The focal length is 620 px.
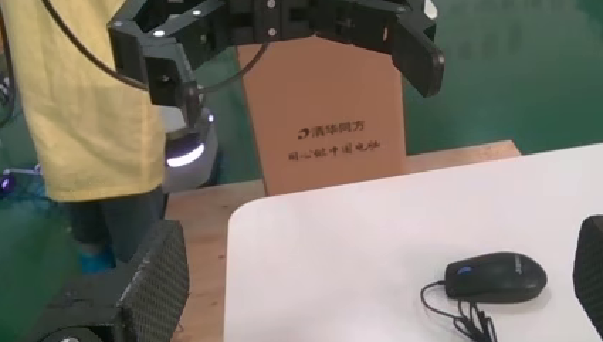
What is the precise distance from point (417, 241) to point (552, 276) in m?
0.133

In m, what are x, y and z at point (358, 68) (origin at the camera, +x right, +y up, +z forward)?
(0.108, 0.190, 1.167)

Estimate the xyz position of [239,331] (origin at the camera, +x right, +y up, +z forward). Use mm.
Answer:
(-55, -144, 555)

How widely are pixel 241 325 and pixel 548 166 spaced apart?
0.384 m

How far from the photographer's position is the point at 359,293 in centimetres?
56.7

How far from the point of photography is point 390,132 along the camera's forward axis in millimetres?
1246

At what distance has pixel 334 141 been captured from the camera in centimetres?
125.5

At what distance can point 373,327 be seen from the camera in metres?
0.533

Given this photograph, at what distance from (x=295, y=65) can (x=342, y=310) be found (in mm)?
691

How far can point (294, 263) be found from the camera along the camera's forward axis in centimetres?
61.4

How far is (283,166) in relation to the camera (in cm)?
128.8

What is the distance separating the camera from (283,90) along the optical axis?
1.192 m

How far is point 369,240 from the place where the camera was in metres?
0.623

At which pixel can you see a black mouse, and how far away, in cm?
[495, 276], 53.2 cm

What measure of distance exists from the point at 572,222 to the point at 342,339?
0.266 m
